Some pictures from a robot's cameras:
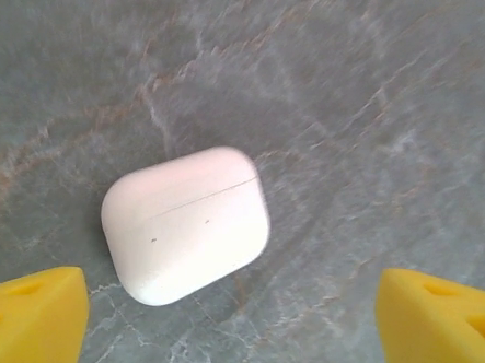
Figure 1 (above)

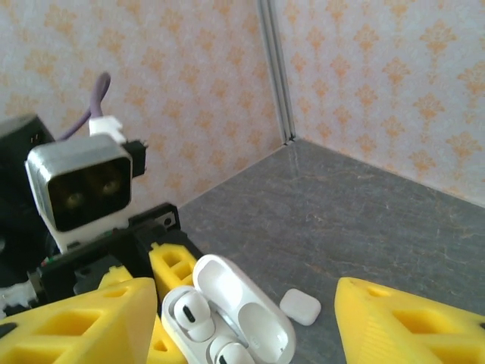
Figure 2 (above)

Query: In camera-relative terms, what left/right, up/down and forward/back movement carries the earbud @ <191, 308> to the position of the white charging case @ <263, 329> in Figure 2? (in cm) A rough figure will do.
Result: right by 3 cm / down by 1 cm / forward by 0 cm
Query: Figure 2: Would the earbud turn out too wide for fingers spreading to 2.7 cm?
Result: no
